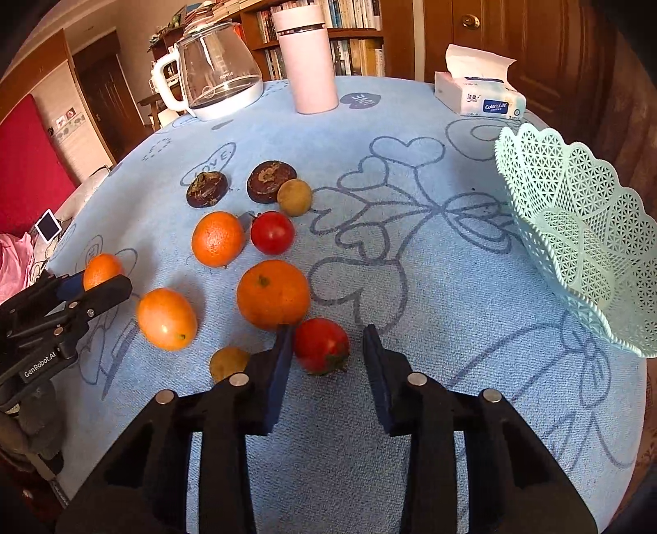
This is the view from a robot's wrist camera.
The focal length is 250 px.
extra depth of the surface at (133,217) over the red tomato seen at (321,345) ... 12 cm
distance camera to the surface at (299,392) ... 12 cm
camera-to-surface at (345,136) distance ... 25 cm
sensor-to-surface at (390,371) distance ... 8 cm
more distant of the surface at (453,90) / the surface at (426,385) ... the surface at (453,90)
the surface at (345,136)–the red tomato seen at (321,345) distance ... 22 cm
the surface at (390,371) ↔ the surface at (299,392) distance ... 6 cm
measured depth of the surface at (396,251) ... 16 cm
